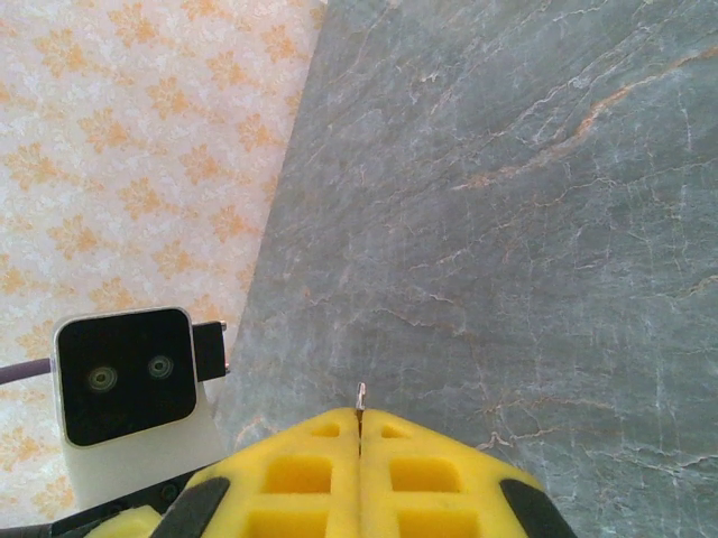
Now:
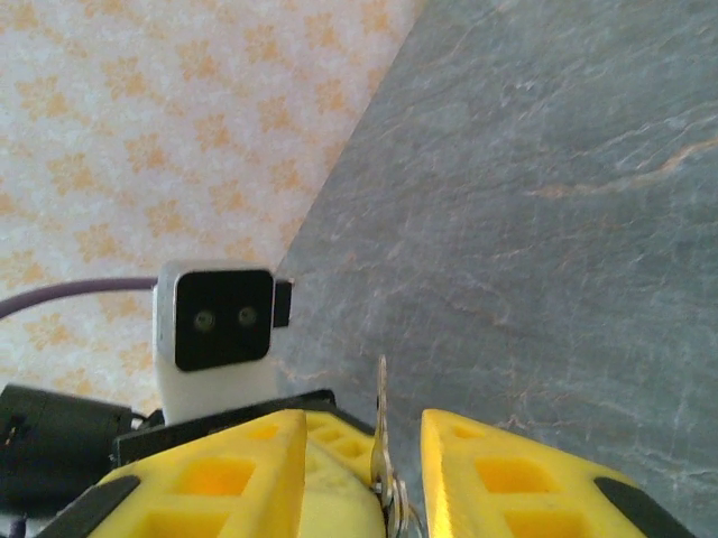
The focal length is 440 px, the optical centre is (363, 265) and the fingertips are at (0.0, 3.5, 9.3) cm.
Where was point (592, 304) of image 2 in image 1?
[544, 293]
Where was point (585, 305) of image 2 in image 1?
[537, 296]
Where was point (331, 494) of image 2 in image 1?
out of view
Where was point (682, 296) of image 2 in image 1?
[631, 265]
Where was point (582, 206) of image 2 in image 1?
[511, 190]
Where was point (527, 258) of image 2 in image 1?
[471, 257]
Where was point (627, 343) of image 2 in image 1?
[588, 329]
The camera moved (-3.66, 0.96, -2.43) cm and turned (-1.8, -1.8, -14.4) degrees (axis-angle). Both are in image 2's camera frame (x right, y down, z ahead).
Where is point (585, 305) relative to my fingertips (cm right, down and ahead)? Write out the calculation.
Match in image 1: (537, 296)
Lens distortion: small
With the camera's turn undone = (537, 296) rotated by (1.8, 1.8, 14.4) degrees = (541, 327)
Shift in x = 541 - 585 = -44 px
Pixels from centre = 541 - 363 = 178 px
Depth = (focal length * move right - pixels from centre * move ahead) / shift = (440 * (-3.66) - 178 * (-2.43)) / (-44) = (-1610.4 - (-432.54)) / (-44) = -1177.86 / (-44) = 26.8 cm
Right of the camera = (x - centre x) * depth / focal length = (585 - 363) * 26.8 / 440 = 13.5 cm
Down from the camera = (y - centre y) * depth / focal length = (305 - 265) * 26.8 / 440 = 2.4 cm
Offset = (right, down, depth) - fingertips = (13.5, 2.4, 26.8) - (0.0, 3.5, 9.3) = (13.5, -1.1, 17.5) cm
Between the fingers? no
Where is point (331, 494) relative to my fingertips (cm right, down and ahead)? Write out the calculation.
Match in image 1: out of view, so can't triangulate
Depth: about 12.2 cm
Right of the camera = (x - centre x) * depth / focal length = (331 - 363) * 12.2 / 440 = -0.9 cm
Down from the camera = (y - centre y) * depth / focal length = (494 - 265) * 12.2 / 440 = 6.3 cm
Offset = (right, down, depth) - fingertips = (-0.9, 6.3, 12.2) - (0.0, 3.5, 9.3) = (-0.9, 2.8, 2.9) cm
Between the fingers? no
